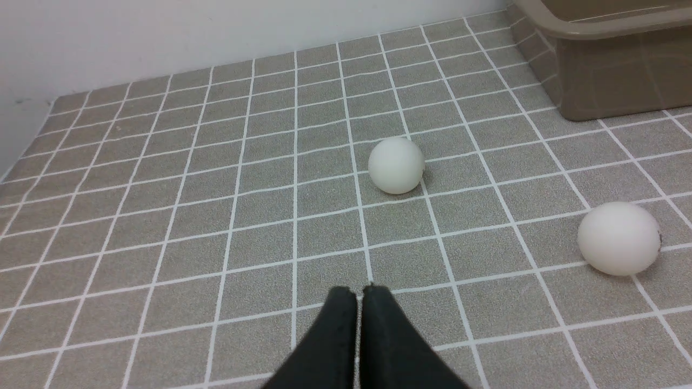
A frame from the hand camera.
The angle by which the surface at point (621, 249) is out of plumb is 16 degrees.
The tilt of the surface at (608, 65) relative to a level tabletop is 77 degrees.
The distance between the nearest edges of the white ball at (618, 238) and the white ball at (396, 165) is 10.8 centimeters.
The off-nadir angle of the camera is 49 degrees.
